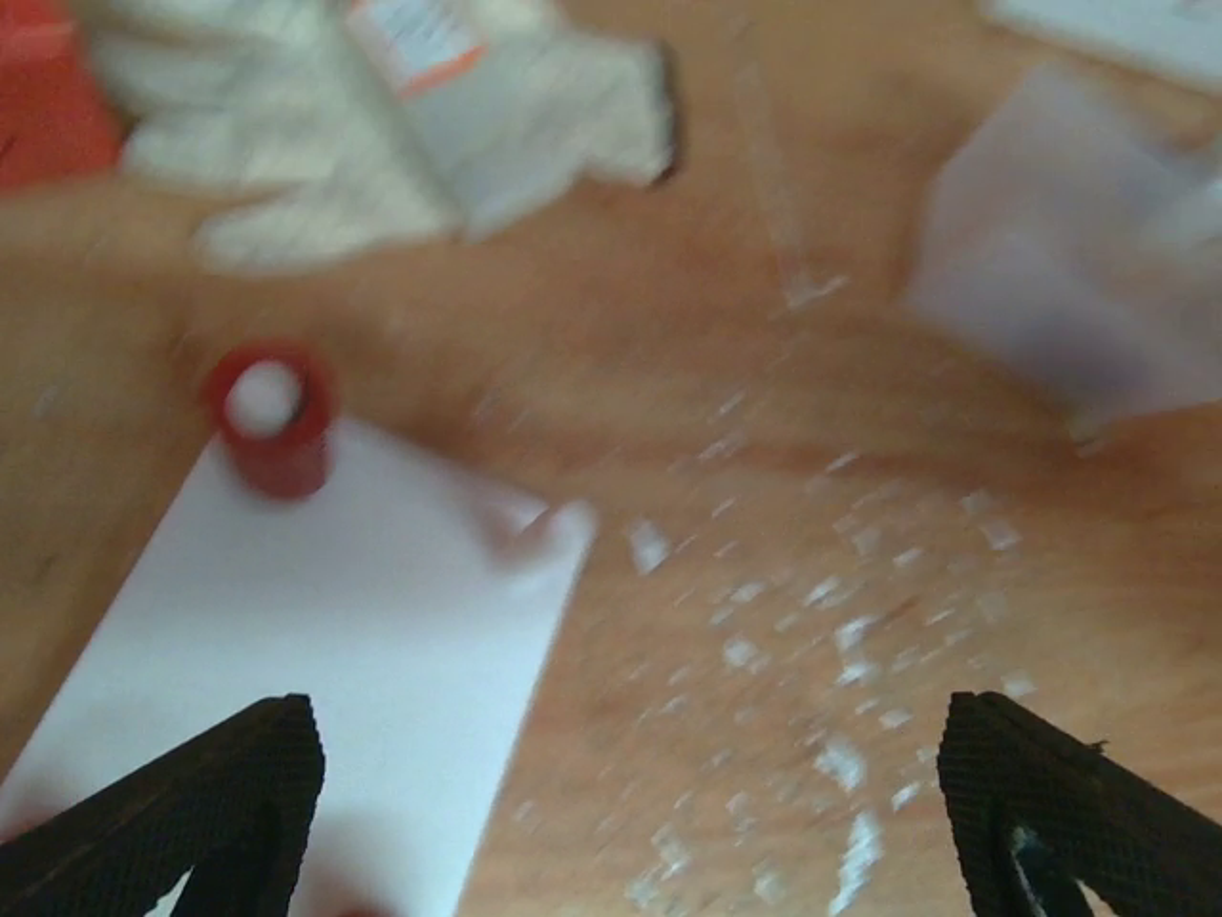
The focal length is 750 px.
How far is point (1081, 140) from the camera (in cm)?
34.8
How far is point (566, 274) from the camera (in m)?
0.299
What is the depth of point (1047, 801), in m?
0.071
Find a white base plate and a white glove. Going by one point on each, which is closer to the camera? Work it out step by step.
White base plate: pixel (384, 597), depth ≈ 22.9 cm
White glove: pixel (264, 104), depth ≈ 26.3 cm
Comparison: 22.9 < 26.3
Answer: white base plate
